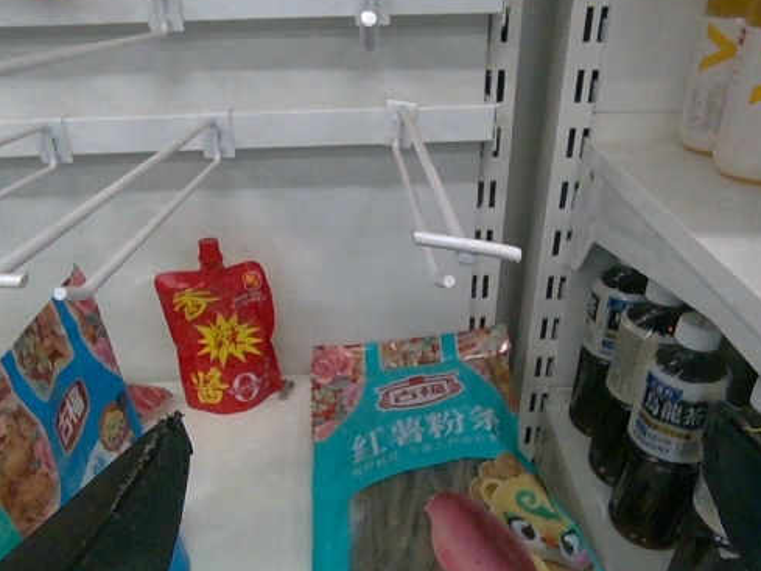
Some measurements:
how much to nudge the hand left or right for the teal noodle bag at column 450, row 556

Should be 34 mm to the right.

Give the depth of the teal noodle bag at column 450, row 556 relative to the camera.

Estimated at 406 mm.

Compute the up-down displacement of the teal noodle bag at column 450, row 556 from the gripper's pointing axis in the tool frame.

Roughly 278 mm down.

